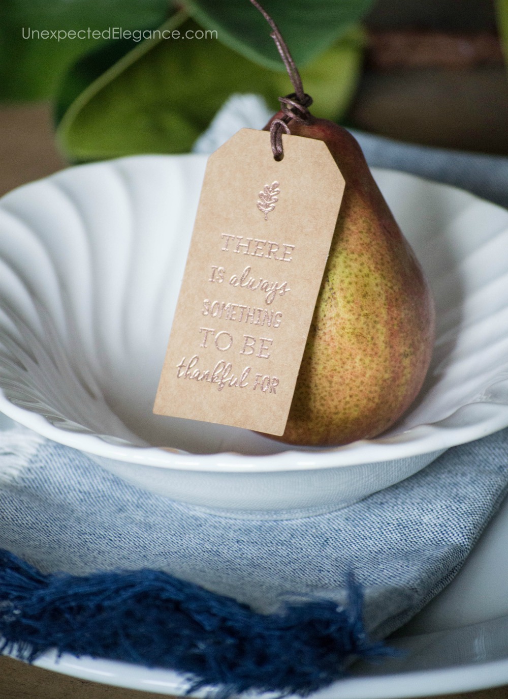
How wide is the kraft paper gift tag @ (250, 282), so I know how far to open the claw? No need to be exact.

I'd estimate 3 cm.

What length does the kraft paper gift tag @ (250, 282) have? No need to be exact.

Somewhere around 8 cm.

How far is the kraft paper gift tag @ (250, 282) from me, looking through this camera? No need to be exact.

About 28 cm.

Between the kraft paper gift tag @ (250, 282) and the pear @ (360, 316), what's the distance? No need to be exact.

Around 3 cm, point to point.

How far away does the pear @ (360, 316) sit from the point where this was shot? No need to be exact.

That's 28 cm.

